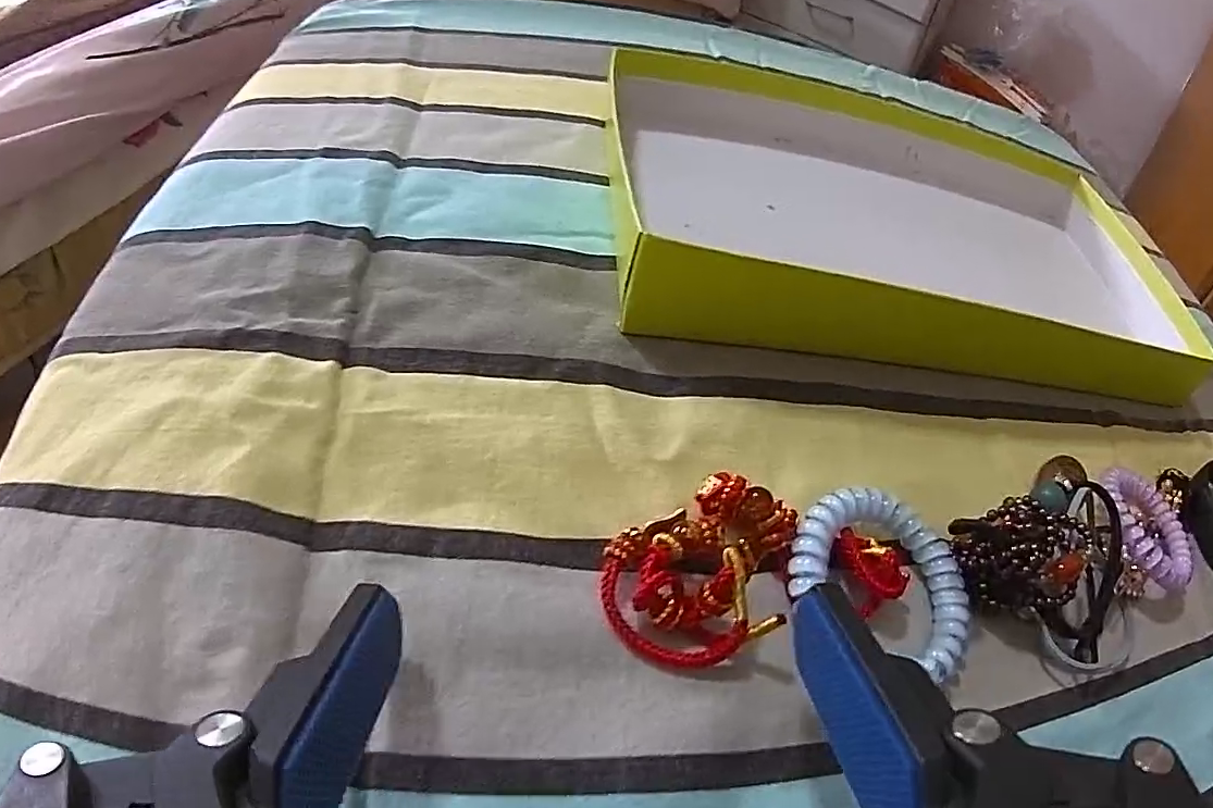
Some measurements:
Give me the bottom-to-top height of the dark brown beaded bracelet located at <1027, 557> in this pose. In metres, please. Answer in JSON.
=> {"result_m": 0.021}
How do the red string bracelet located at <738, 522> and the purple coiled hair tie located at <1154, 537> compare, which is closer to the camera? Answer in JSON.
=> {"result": "red string bracelet"}
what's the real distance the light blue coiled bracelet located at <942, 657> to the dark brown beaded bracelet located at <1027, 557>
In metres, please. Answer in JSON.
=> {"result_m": 0.036}
